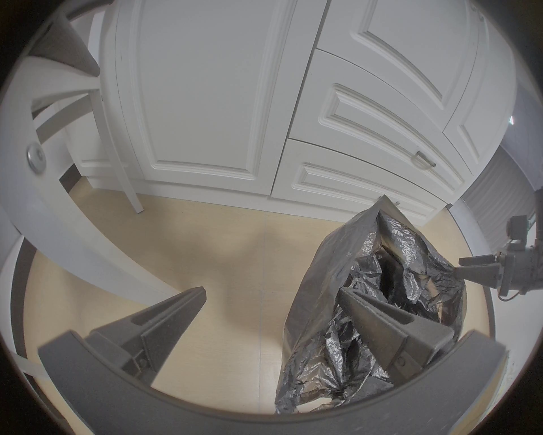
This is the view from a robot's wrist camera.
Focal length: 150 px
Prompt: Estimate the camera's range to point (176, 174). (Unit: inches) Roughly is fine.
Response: It's 14 inches away.

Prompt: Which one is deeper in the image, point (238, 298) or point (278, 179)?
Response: Point (278, 179), by depth.

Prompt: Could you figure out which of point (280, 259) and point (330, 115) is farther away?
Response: Farther: point (280, 259)

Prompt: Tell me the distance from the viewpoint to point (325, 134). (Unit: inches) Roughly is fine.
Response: It's about 11 inches away.

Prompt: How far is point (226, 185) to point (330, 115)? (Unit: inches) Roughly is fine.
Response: ~12 inches

